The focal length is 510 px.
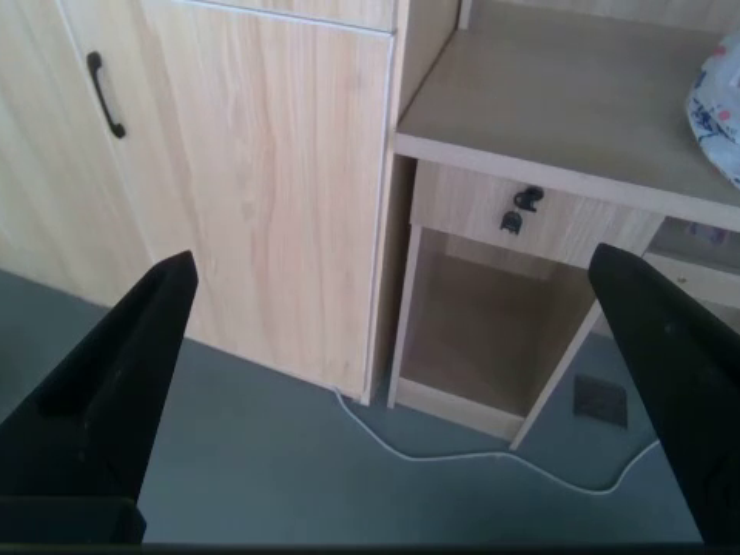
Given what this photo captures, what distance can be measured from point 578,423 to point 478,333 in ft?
0.95

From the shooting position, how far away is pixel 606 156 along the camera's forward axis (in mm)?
593

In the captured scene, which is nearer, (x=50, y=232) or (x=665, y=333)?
(x=665, y=333)

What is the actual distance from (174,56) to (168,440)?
2.445 ft

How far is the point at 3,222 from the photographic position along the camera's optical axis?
1005mm

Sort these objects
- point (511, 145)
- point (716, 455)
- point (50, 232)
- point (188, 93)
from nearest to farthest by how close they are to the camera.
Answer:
point (716, 455), point (511, 145), point (188, 93), point (50, 232)

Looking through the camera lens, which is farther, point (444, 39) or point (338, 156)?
point (444, 39)

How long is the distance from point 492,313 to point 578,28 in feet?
1.86

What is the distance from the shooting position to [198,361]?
113.2cm

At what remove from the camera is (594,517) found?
990 millimetres

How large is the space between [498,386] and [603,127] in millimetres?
557

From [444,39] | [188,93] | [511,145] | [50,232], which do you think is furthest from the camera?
[50,232]

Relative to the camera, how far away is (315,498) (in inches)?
38.14

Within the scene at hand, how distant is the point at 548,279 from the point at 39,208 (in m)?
1.06

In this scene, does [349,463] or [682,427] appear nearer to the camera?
[682,427]

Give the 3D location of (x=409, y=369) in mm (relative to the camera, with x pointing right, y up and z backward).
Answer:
(76, -188, -1032)

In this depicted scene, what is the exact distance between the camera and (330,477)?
1.00 metres

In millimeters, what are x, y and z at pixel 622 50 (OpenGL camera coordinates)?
(367, 333, -771)

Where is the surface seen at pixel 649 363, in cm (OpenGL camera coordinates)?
(5.4, -1.7, -10.2)

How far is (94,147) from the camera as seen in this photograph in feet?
2.52

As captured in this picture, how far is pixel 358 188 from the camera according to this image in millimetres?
673

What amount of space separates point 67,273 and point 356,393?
678mm

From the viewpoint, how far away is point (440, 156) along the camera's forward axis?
0.60 m
